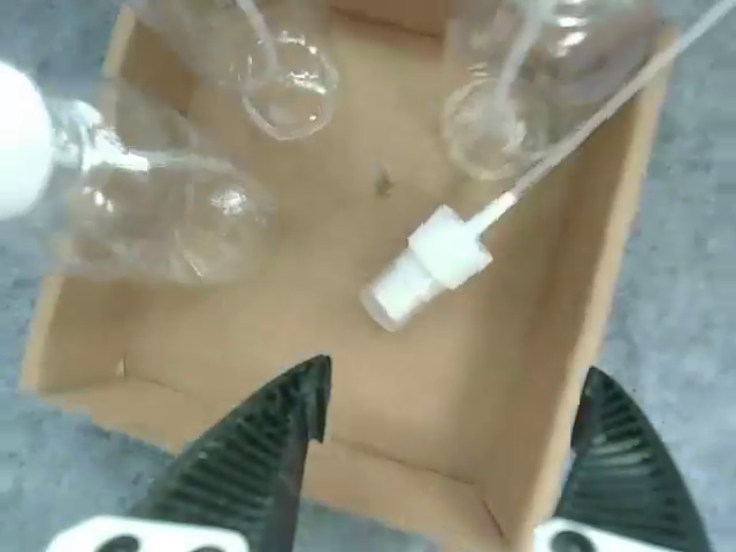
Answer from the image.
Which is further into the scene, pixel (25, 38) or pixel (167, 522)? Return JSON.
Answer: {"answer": "pixel (25, 38)"}
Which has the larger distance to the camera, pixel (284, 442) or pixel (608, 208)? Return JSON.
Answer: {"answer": "pixel (608, 208)"}
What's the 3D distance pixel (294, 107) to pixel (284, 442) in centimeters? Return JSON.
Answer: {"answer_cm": 13.5}
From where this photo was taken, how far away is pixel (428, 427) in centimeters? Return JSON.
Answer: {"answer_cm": 18.5}
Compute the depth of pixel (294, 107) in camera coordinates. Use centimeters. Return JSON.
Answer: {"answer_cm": 19.3}
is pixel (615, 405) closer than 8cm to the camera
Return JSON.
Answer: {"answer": false}
